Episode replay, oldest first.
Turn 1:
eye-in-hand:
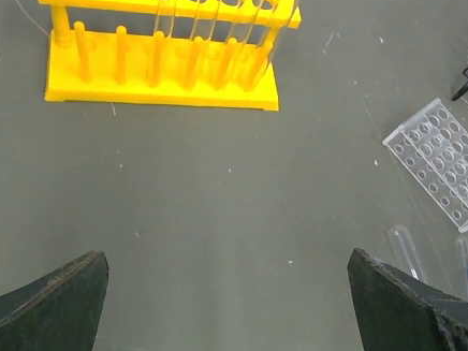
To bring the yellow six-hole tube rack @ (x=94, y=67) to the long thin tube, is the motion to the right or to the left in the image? right
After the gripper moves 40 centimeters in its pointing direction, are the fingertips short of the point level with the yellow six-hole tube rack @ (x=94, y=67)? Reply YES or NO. NO.
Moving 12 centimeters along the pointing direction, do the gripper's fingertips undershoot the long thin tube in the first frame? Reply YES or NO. YES.
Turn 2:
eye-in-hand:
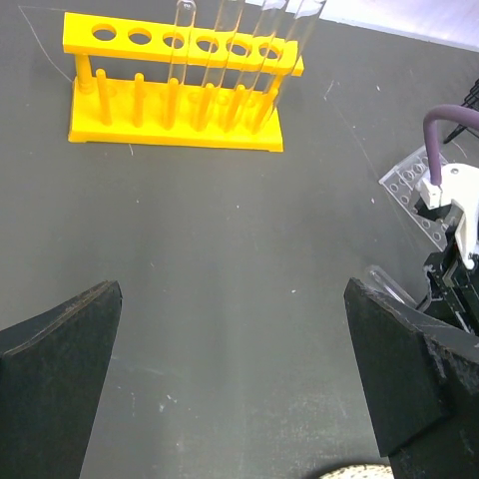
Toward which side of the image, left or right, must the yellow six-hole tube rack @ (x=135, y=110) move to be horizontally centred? right
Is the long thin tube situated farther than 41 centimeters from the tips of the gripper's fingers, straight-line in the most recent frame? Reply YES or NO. NO.
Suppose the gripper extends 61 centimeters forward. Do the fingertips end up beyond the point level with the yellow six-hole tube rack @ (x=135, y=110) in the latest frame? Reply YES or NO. YES.
